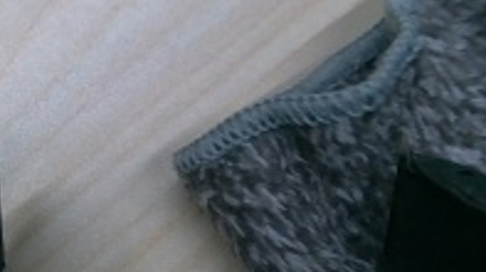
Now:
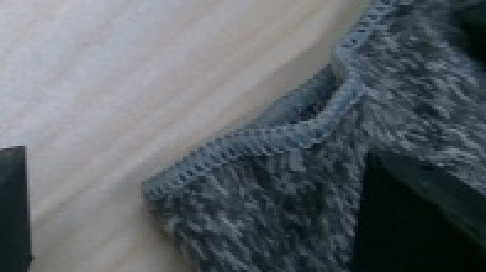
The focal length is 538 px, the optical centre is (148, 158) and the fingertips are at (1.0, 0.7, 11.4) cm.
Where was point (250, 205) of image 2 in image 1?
[292, 178]
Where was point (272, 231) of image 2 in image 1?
[317, 206]
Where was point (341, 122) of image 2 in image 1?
[397, 83]
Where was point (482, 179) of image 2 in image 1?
out of view
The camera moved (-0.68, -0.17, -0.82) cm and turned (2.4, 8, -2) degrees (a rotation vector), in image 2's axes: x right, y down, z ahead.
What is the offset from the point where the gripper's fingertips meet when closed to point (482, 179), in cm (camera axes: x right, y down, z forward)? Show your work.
Same point in image 1: out of view, so can't triangulate
Depth ≈ 10.8 cm
Right of the camera = (x − centre x) × depth / focal length = (482 − 148) × 10.8 / 538 = 6.7 cm
Down from the camera = (y − centre y) × depth / focal length = (179 − 158) × 10.8 / 538 = 0.4 cm
Offset = (right, down, depth) − fingertips = (6.7, 0.4, 10.8) − (1.0, 0.7, 11.4) = (5.7, -0.3, -0.6) cm
Would closing now pinch that exact spot? no
